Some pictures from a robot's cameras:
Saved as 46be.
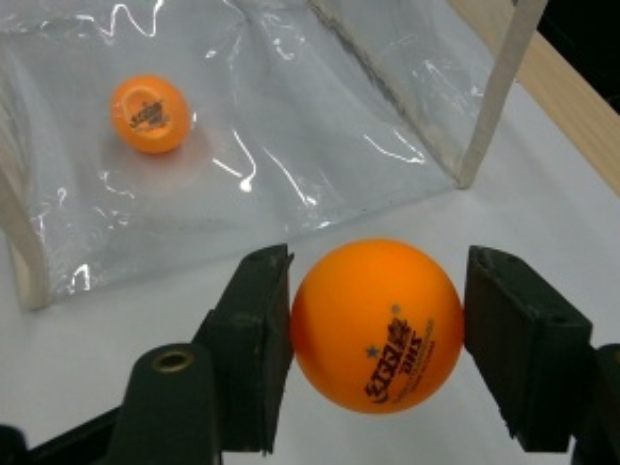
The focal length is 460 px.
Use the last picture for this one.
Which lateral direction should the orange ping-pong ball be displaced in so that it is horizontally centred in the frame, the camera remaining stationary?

Right.

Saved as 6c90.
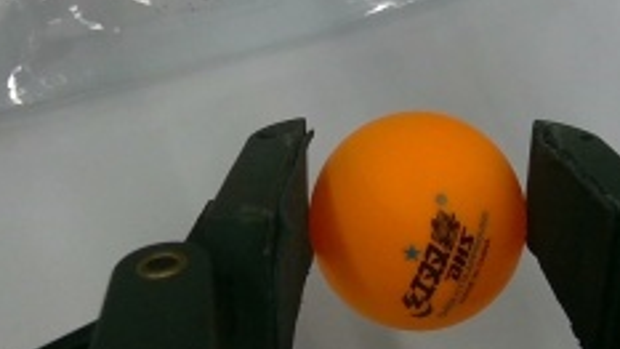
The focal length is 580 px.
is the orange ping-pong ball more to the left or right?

Right.

